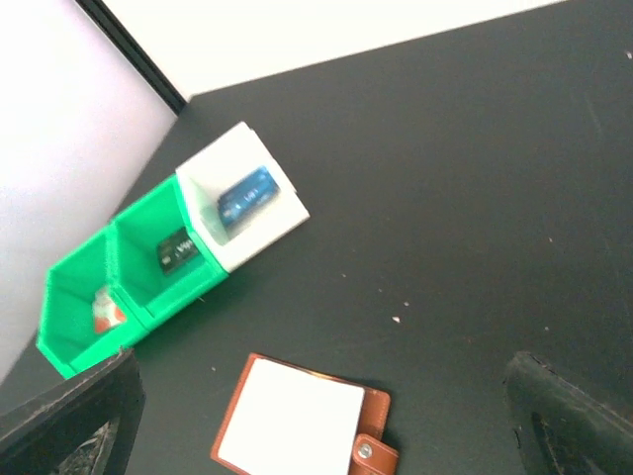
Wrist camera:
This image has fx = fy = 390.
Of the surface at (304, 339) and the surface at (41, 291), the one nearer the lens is the surface at (304, 339).
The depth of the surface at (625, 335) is 278mm.
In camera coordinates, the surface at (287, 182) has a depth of 459mm.
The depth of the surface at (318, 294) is 421mm.
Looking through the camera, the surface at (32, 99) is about 677mm away.
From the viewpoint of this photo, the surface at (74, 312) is 542mm away.
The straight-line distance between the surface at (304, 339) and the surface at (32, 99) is 662mm.
